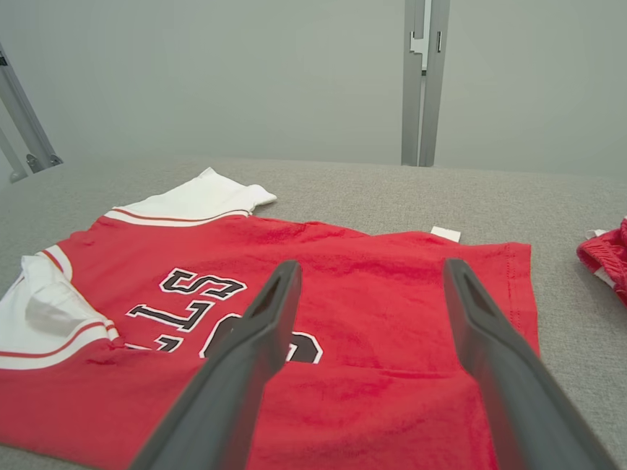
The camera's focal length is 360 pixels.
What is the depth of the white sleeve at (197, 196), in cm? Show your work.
True size: about 16.6 cm
Edge pixels: (105, 214), (258, 185)
Size in the image = sqrt((258 - 105)^2 + (214 - 185)^2) = 156 px
Depth = focal length * true size / size in the image = 360 * 16.6 / 156 = 38.3 cm
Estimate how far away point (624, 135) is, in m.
0.678
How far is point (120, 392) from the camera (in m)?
0.223
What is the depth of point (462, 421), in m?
0.194
